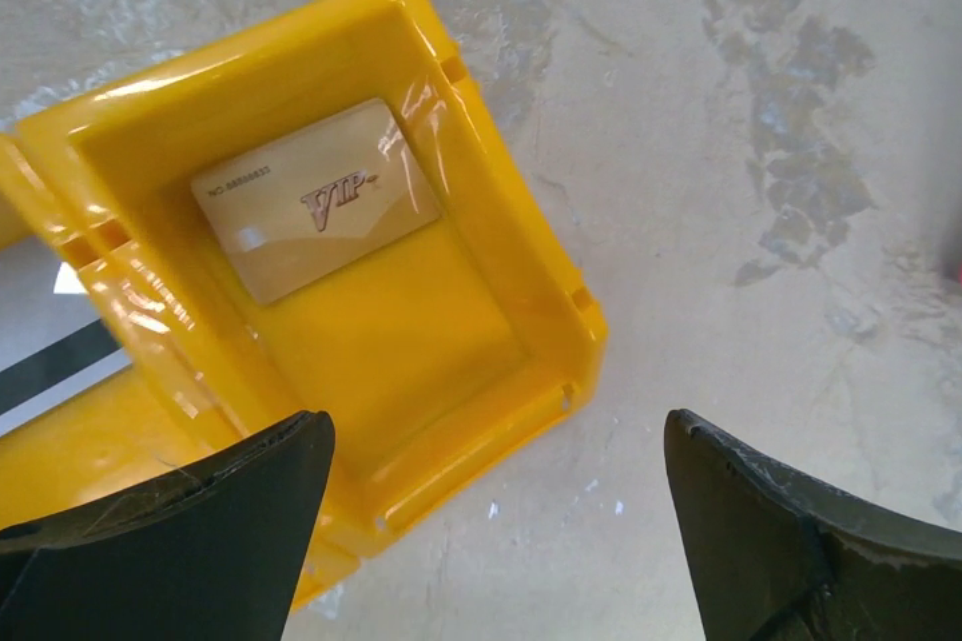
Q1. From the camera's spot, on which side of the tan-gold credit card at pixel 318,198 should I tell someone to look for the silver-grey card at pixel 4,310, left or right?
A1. left

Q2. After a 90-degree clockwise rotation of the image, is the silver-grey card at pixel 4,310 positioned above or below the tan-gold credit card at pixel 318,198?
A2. above

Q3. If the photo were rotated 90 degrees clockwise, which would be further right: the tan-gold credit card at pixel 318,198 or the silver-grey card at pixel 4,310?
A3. the tan-gold credit card

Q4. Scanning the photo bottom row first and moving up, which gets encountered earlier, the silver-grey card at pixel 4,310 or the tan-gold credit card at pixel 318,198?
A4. the silver-grey card

